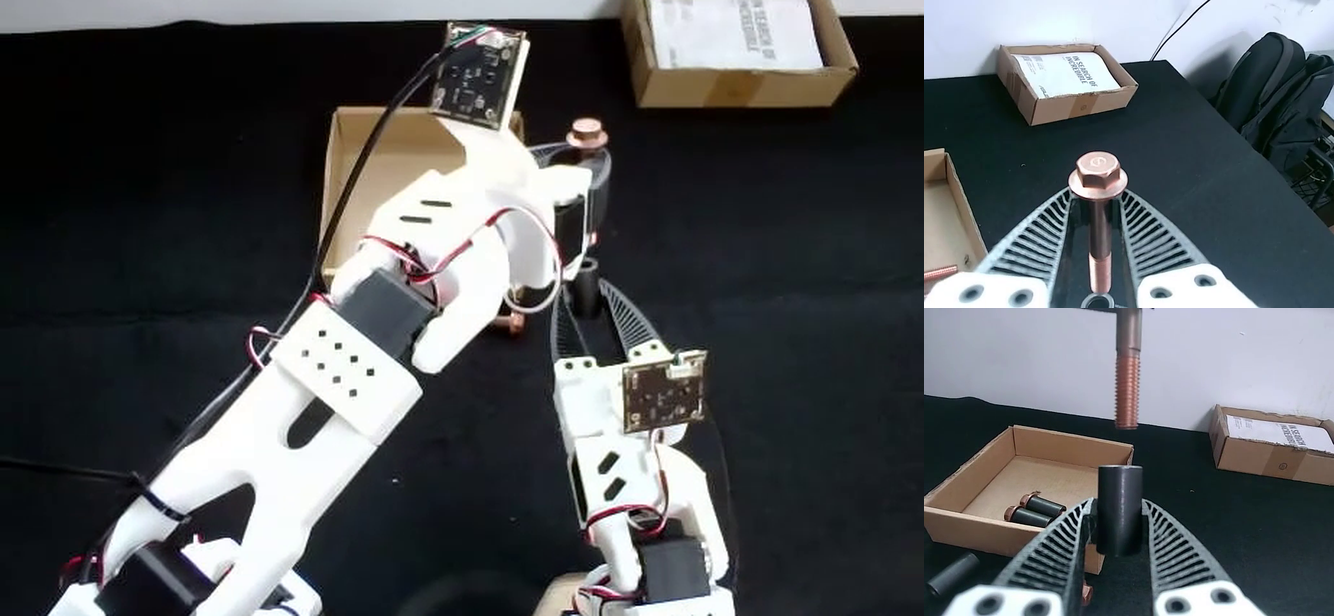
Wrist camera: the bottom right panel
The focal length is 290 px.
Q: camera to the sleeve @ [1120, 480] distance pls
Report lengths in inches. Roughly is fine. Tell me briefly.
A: From the viewpoint of this photo, the sleeve @ [1120, 480] is 5 in away.
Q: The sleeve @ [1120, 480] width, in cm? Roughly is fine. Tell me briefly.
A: Measured across, the sleeve @ [1120, 480] comes to 2 cm.
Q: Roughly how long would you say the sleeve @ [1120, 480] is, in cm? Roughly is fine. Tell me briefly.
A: The length of the sleeve @ [1120, 480] is about 4 cm.
